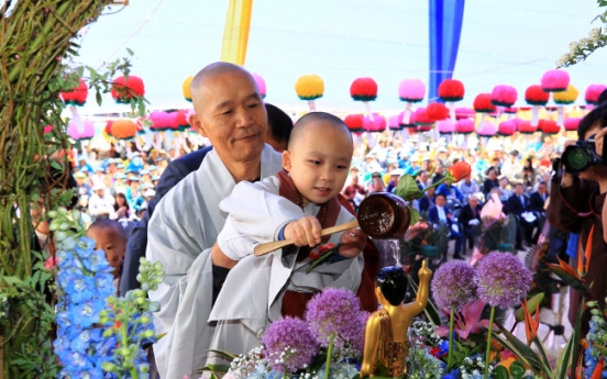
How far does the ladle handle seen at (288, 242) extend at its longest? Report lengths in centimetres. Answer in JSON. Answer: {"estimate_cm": 20}
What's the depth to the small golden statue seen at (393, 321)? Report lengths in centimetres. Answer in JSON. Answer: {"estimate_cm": 207}
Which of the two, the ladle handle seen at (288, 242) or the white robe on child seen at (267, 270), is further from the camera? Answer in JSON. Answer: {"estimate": "white robe on child"}
